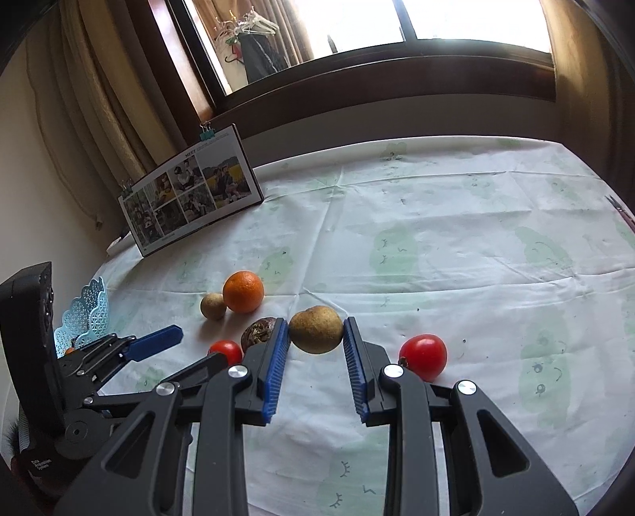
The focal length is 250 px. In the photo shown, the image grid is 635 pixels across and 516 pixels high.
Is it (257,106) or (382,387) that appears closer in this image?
(382,387)

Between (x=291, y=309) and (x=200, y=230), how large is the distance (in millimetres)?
282

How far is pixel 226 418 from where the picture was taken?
0.169ft

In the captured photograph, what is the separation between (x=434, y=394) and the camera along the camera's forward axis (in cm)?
6.6

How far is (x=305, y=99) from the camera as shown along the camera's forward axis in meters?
0.591

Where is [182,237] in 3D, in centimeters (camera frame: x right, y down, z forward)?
(-24.8, -3.9, 40.2)

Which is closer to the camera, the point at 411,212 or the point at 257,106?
the point at 411,212

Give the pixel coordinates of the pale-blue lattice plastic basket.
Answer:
(84, 318)

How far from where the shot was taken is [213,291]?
0.836 ft

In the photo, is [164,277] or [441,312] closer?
[441,312]

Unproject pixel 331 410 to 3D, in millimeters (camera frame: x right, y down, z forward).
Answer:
(9, 94, 130)

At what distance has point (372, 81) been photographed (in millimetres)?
515

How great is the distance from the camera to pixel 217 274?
0.275 meters

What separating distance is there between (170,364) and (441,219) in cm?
30.6

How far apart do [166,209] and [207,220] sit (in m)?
0.090

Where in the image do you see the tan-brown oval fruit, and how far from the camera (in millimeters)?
(315, 329), 112 millimeters

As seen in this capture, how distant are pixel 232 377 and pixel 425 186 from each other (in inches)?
11.45

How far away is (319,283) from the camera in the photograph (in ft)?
0.702

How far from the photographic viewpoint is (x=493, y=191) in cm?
22.7
